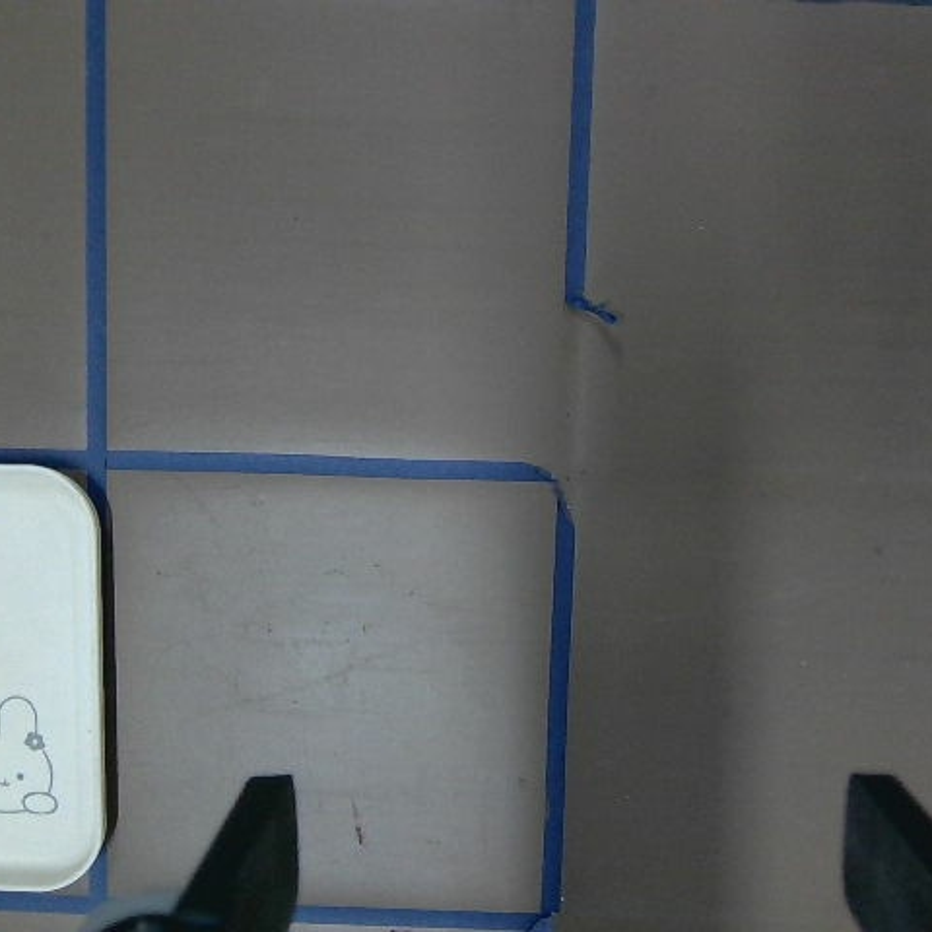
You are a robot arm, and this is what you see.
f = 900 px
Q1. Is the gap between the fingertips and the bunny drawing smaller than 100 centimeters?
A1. Yep.

